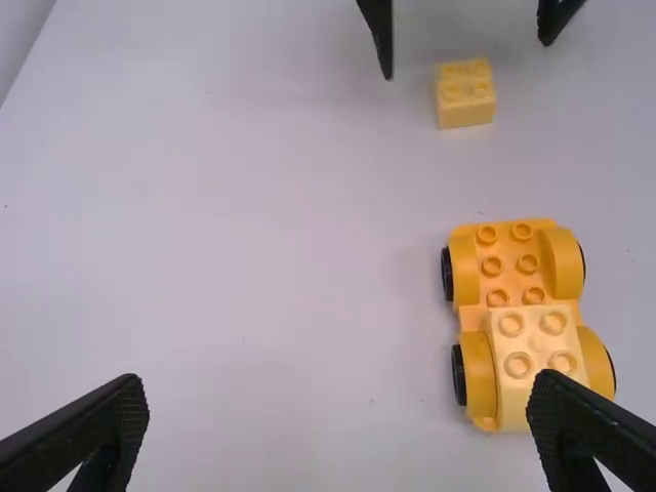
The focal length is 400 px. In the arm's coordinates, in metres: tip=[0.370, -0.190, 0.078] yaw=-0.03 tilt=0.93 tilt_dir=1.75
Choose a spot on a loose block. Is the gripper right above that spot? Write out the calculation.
Loose block: at (466, 94)
Where the gripper would land: (400, 418)
Offset right in the picture ~ 0.054 m
Offset up in the picture ~ 0.175 m
Picture right, in the arm's axes = (cos(yaw), sin(yaw)) = (cos(-0.03), sin(-0.03)) = (1.000, -0.030)
Picture up, in the arm's axes = (-sin(yaw), cos(yaw)) = (0.030, 1.000)
Move = offset right * picture right + offset up * picture up = 0.054 * (1.000, -0.030) + 0.175 * (0.030, 1.000) = (0.059, 0.173) m
New position = tip + move = (0.370, -0.190) + (0.059, 0.173) = (0.429, -0.017) m
Distance to move = sqrt(0.059**2 + 0.173**2) = 0.183 m
Lined up (within 0.02 m)? 0.183 >= 0.02, so no
